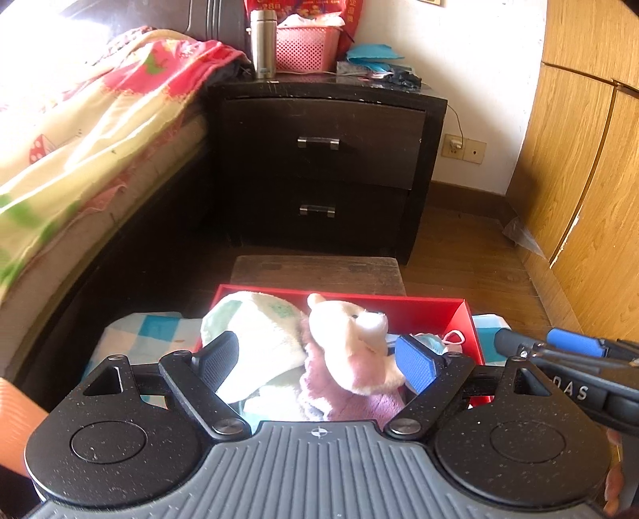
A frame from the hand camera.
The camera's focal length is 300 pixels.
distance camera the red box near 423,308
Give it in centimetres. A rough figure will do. 32
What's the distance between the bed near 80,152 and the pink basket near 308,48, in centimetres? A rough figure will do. 59
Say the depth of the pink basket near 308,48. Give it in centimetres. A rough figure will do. 61
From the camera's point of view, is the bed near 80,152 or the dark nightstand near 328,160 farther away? dark nightstand
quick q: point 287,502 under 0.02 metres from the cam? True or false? false
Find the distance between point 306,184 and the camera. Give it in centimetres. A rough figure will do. 70
